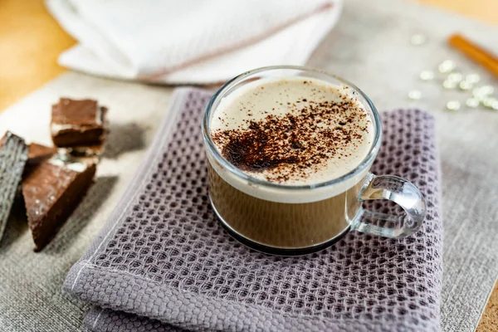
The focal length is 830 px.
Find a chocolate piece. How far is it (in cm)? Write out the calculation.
Pixel: (54, 195)
Edges: (35, 251), (74, 160)
Span in pixels = √((74 - 35)² + (251 - 160)²) = 99 px
Physical span ≈ 5.4 cm
Distance from the camera = focal length × physical span / span in pixels = 830 × 5.4 / 99 = 45.3 cm
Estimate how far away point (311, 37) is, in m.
0.59
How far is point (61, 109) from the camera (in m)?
0.50
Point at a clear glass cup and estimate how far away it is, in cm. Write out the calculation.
Pixel: (305, 203)
Edges: (207, 165), (423, 218)
Span in pixels = √((423 - 207)² + (218 - 165)²) = 222 px
Physical span ≈ 11.0 cm
Distance from the camera = focal length × physical span / span in pixels = 830 × 11.0 / 222 = 41.1 cm
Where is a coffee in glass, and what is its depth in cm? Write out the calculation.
Pixel: (299, 161)
Edges: (209, 103), (408, 234)
Span in pixels = √((408 - 209)² + (234 - 103)²) = 238 px
Physical span ≈ 11.9 cm
Distance from the camera = focal length × physical span / span in pixels = 830 × 11.9 / 238 = 41.5 cm
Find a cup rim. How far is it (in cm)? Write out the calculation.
Pixel: (278, 185)
Edges: (202, 125), (381, 137)
Span in pixels = √((381 - 202)² + (137 - 125)²) = 179 px
Physical span ≈ 8.6 cm
Distance from the camera = focal length × physical span / span in pixels = 830 × 8.6 / 179 = 39.9 cm
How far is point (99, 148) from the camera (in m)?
0.51
